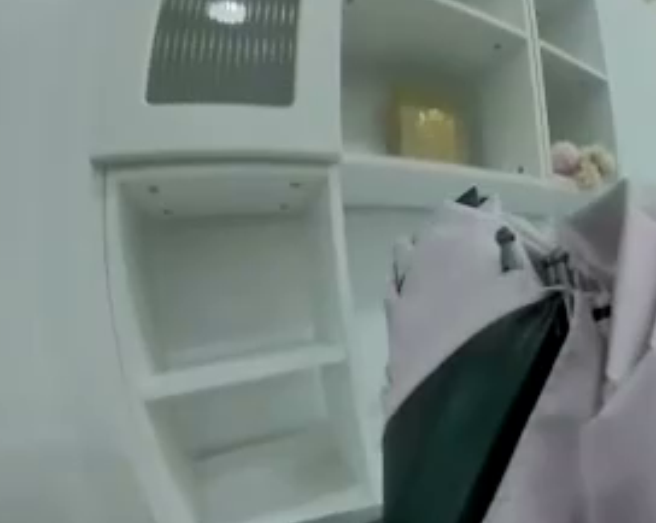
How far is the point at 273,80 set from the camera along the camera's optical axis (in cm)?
47.6

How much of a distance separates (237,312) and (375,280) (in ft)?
0.87

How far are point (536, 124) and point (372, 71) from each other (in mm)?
363

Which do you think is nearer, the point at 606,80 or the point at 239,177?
the point at 239,177

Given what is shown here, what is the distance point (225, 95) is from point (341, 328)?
321 mm

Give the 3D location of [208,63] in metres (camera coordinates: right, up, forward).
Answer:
(-0.157, 0.235, 0.459)

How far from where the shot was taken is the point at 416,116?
2.332 ft

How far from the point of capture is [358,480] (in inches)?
21.81

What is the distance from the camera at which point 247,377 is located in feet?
1.49

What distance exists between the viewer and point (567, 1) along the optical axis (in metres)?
0.77

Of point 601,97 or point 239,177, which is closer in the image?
point 239,177

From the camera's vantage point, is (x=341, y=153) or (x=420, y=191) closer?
(x=341, y=153)

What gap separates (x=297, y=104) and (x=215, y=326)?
386 millimetres

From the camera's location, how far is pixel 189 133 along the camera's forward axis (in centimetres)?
44.3

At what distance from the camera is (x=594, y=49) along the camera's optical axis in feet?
2.33

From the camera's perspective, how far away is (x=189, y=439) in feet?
2.06

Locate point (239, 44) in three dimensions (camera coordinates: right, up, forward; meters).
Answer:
(-0.126, 0.267, 0.470)

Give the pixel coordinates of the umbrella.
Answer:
(563, 427)
